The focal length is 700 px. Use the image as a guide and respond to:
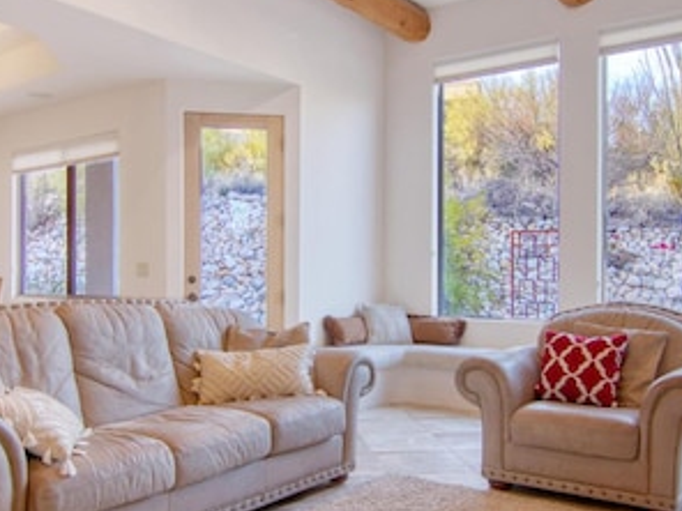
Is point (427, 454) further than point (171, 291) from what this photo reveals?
No

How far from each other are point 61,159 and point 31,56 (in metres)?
1.04

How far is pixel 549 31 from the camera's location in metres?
5.49

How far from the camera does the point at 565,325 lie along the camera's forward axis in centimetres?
392

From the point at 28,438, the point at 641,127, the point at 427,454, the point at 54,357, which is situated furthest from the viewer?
the point at 641,127

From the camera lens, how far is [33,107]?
662cm

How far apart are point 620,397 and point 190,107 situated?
3.69m

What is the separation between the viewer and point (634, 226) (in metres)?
5.21

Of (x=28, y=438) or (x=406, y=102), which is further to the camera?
(x=406, y=102)

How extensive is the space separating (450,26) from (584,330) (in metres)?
3.23

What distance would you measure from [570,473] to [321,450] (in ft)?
3.96

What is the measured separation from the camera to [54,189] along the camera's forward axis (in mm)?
6588

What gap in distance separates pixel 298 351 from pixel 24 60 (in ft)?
12.4

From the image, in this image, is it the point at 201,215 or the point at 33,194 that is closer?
the point at 201,215

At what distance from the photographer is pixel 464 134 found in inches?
238

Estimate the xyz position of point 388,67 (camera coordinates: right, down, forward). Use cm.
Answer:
(43, -169, 640)

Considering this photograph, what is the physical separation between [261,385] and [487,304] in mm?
2881

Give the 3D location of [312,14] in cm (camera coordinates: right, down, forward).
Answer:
(-23, -189, 561)

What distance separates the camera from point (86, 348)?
3.22 m

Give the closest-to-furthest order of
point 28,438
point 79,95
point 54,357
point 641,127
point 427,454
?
point 28,438 → point 54,357 → point 427,454 → point 641,127 → point 79,95

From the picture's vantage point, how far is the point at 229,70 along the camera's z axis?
16.9 feet

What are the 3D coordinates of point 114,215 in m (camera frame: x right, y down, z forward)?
(-1.90, -0.33, 5.94)

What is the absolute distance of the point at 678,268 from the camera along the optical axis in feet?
16.6
